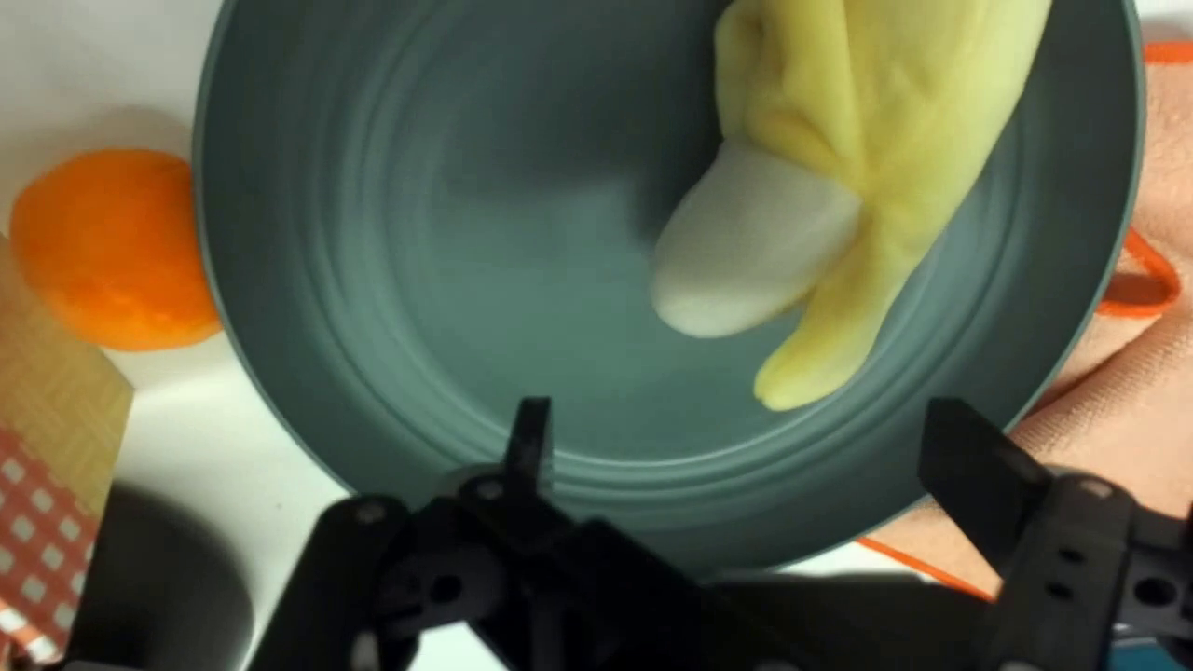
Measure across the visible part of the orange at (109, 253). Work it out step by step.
Actual size ≈ 5.1 cm
Edges: (90, 152), (128, 350)
Apparent size = √((128 − 90)² + (350 − 152)²) = 202 px
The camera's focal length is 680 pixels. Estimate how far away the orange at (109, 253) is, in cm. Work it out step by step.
Distance = focal length × actual size ÷ apparent size = 680 × 5.1 ÷ 202 = 17.2 cm
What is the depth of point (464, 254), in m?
0.215
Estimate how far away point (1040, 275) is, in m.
0.202
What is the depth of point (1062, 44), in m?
0.174
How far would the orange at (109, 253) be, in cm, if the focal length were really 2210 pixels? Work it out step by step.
Distance = focal length × actual size ÷ apparent size = 2210 × 5.1 ÷ 202 = 55.8 cm
